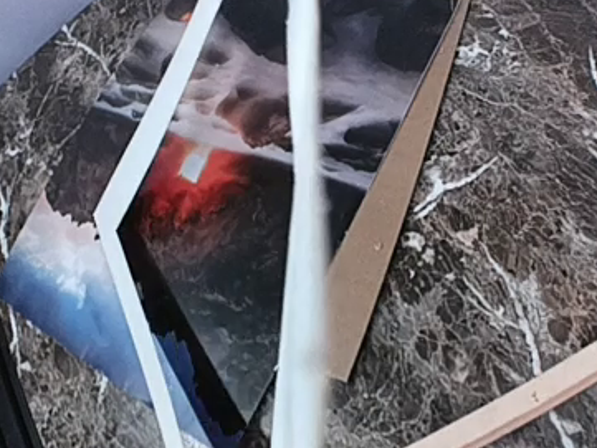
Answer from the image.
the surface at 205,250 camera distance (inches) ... 16.4
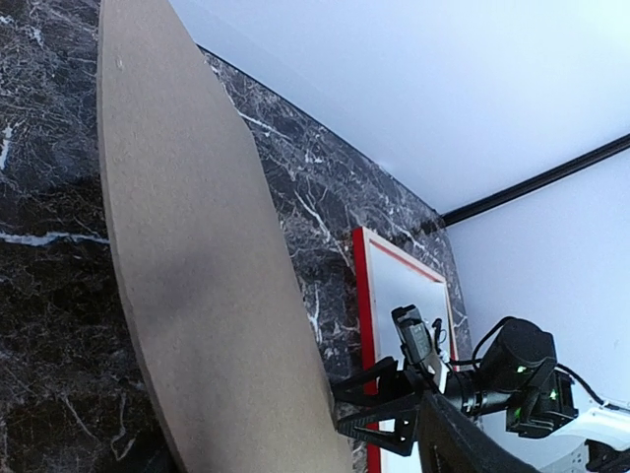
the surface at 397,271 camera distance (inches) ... 22.1
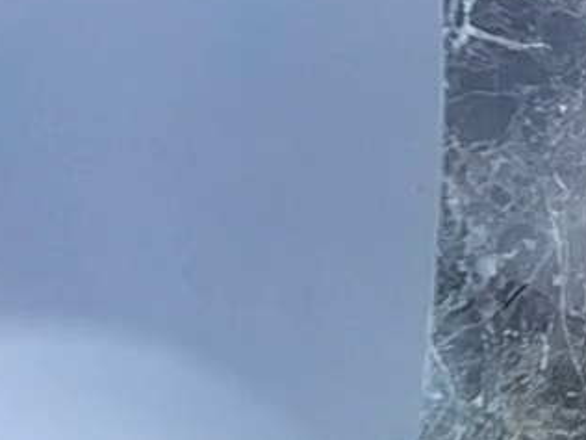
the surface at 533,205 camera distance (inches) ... 9.5
